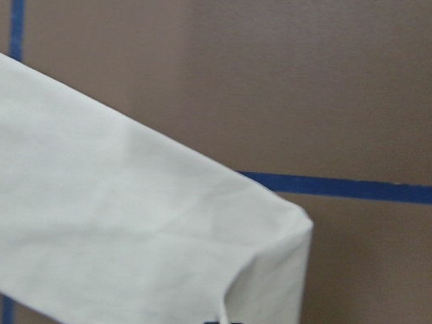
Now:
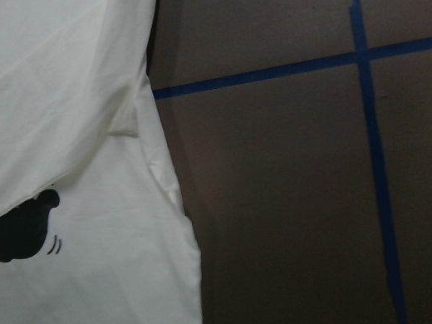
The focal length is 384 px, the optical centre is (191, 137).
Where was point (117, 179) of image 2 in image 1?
out of view
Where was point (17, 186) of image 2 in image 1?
out of view
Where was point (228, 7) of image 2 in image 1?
out of view
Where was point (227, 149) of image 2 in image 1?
out of view
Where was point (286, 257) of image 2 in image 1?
out of view
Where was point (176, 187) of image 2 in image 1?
out of view
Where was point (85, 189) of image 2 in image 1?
out of view
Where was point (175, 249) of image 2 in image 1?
out of view
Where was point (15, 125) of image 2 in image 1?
out of view
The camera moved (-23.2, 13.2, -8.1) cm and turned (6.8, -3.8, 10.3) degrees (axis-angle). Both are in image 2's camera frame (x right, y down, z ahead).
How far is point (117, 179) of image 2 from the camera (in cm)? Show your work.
Match in image 1: out of view, so can't triangulate
Estimated depth ≈ 38.4 cm
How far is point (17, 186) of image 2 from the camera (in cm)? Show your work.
Match in image 1: out of view, so can't triangulate
Estimated depth ≈ 41.3 cm
